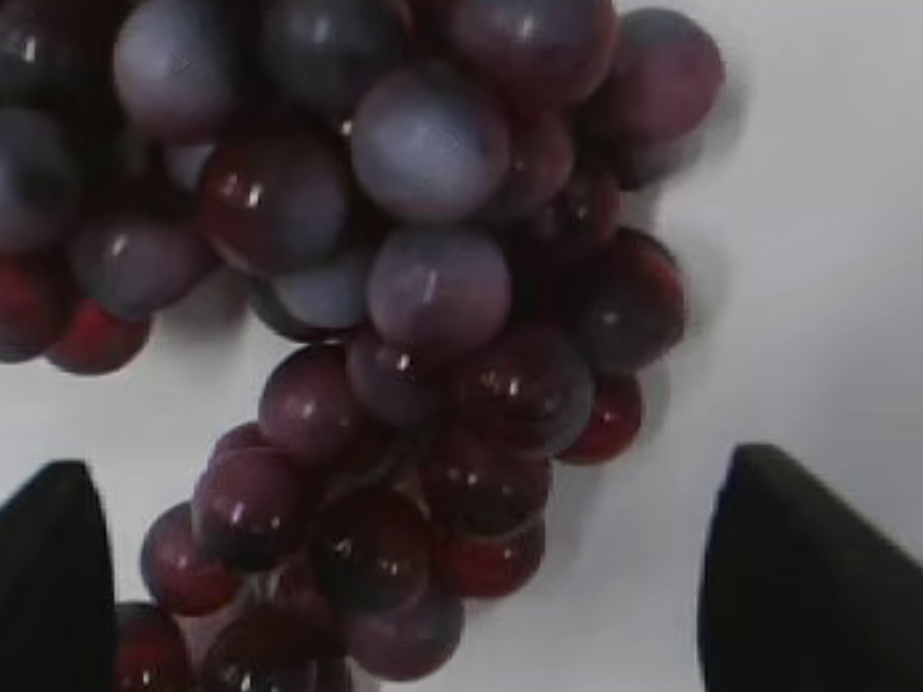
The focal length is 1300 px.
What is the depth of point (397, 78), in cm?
14.4
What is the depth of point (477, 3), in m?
0.147
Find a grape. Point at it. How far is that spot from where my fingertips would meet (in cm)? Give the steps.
Where the fingertips would meet: at (410, 566), depth ≈ 12.1 cm
Grape: at (283, 208), depth ≈ 15.3 cm
Ahead = object depth - fingertip depth = 15.3 - 12.1 = 3.2 cm
Right of the fingertips ≈ -1.5 cm
Down from the fingertips ≈ -3.5 cm
Straight-line distance = sqrt(ahead^2 + right^2 + down^2) = sqrt(3.2^2 + (-1.5)^2 + (-3.5)^2) = 5.0 cm
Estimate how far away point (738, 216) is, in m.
0.206
